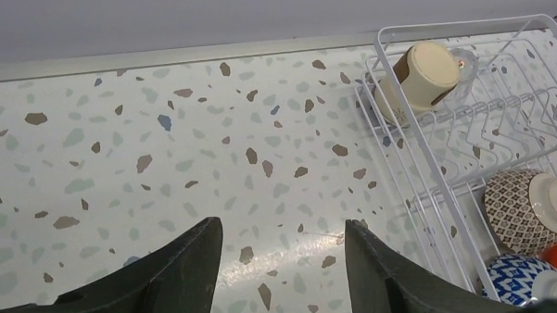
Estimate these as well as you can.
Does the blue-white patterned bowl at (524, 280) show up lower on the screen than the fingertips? yes
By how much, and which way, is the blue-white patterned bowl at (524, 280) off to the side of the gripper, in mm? right by 251
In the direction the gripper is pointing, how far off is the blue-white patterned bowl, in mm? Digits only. 86
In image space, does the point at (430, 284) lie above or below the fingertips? below
